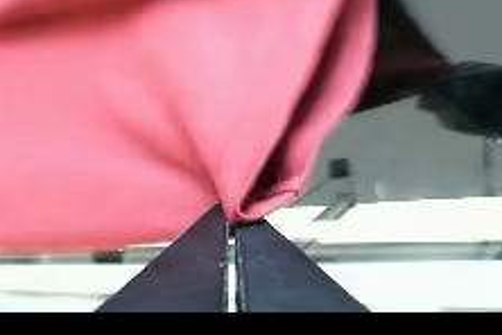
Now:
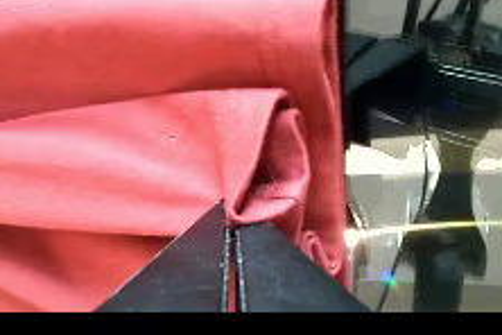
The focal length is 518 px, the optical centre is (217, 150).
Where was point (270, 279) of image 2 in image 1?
on the gripper
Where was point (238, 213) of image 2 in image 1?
moved
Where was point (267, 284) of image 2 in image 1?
on the gripper
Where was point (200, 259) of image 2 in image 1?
on the gripper
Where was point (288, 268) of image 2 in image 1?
on the gripper
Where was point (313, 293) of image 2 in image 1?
on the gripper
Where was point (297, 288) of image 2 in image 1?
on the gripper
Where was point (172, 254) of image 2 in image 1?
on the gripper
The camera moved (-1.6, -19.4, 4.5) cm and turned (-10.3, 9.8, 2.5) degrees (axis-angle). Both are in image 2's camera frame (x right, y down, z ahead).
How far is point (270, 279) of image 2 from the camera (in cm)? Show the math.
Same point in image 1: it moves with the camera, so can't triangulate
Depth ≈ 11.2 cm
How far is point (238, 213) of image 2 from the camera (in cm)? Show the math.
Same point in image 1: it moved, so can't triangulate
Depth ≈ 14.9 cm
